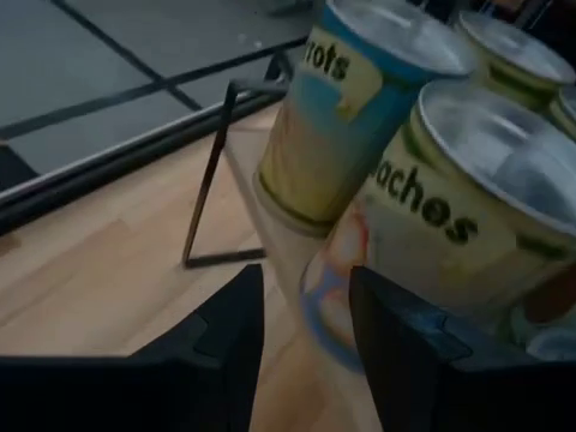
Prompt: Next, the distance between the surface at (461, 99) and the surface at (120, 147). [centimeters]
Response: 33.2 cm

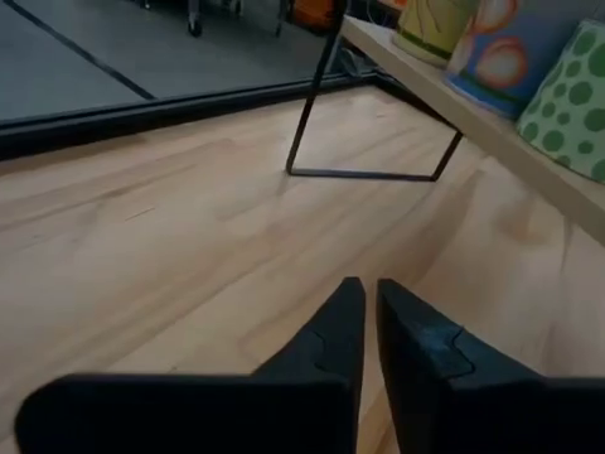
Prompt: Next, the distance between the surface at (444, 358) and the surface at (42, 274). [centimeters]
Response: 23.8 cm

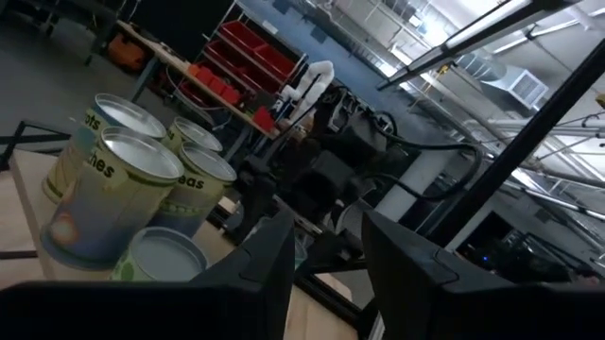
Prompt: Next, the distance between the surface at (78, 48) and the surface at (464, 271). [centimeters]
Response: 492.4 cm

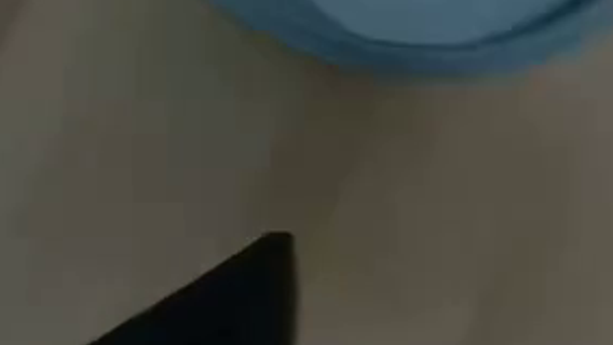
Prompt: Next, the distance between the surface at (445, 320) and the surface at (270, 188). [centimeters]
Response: 4.2 cm

